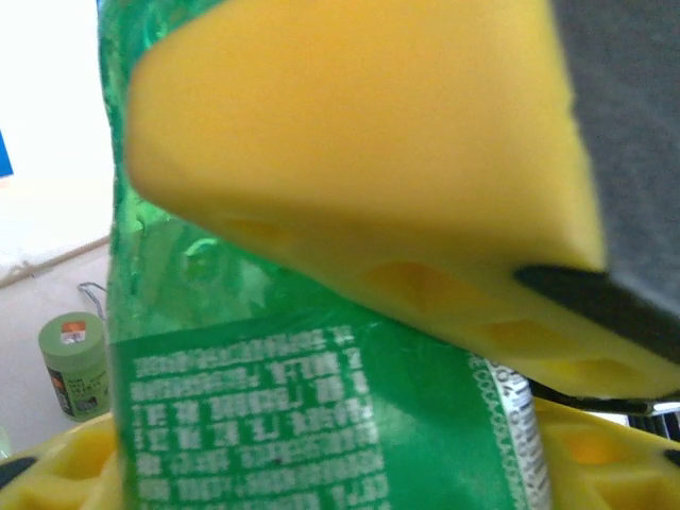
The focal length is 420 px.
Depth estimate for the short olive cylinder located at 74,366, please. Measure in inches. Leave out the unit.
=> 13.9
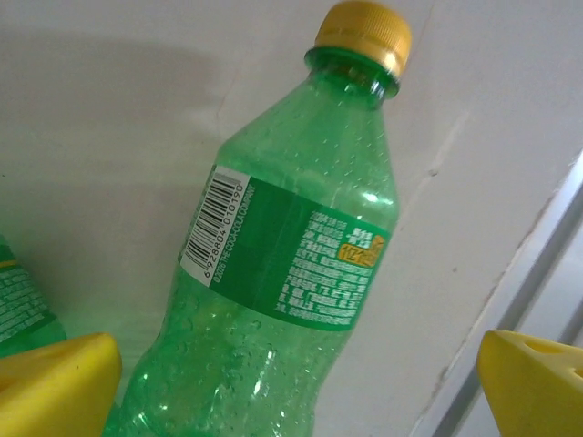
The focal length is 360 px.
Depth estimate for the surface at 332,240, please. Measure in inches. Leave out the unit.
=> 3.6
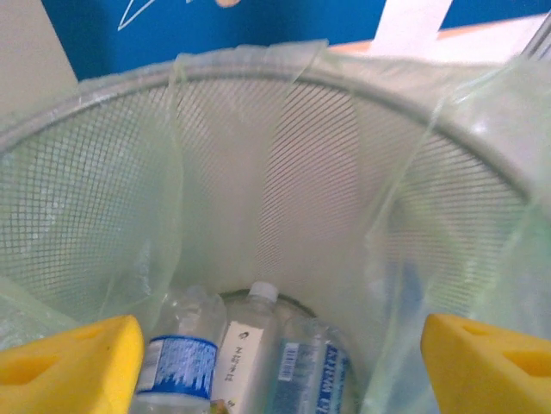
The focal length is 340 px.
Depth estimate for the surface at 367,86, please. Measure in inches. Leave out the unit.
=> 7.5
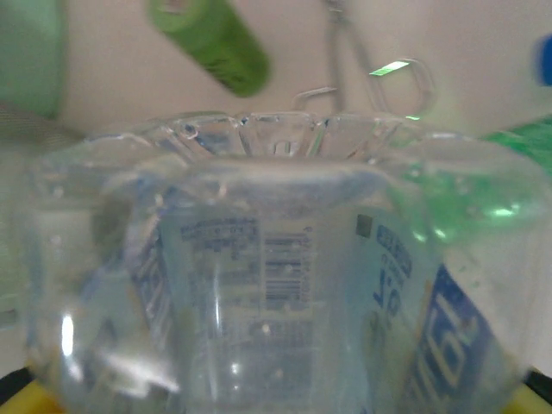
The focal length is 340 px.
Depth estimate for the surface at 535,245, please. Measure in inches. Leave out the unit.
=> 5.8
